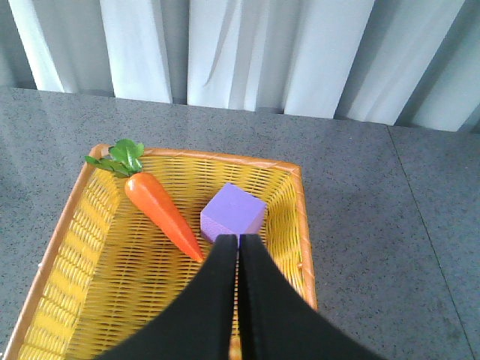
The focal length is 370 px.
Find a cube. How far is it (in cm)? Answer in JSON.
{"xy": [234, 211], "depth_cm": 45.5}
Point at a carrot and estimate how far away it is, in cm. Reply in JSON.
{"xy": [147, 194], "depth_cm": 46.4}
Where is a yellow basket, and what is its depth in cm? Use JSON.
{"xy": [112, 271], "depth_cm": 45.1}
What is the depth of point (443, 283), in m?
0.504
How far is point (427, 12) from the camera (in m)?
0.535
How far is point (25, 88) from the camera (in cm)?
66.0
